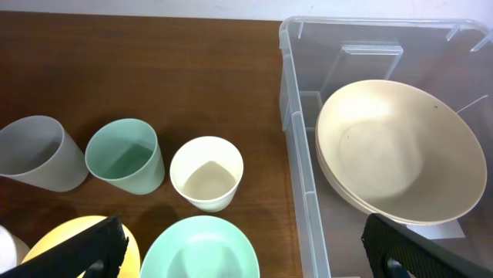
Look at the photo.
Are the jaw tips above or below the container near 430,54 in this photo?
below
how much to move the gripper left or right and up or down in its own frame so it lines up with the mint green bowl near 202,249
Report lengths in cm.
left: 5.3 centimeters, down: 17.9 centimeters
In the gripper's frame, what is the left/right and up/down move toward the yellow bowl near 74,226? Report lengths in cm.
left: 18.8 centimeters, down: 13.2 centimeters
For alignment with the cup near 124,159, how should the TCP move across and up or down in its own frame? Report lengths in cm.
left: 16.5 centimeters, down: 10.0 centimeters
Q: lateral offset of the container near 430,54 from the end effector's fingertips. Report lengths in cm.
right: 26.8 centimeters
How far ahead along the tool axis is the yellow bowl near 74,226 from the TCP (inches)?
about 5.1 inches
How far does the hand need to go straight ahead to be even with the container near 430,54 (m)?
about 0.311 meters
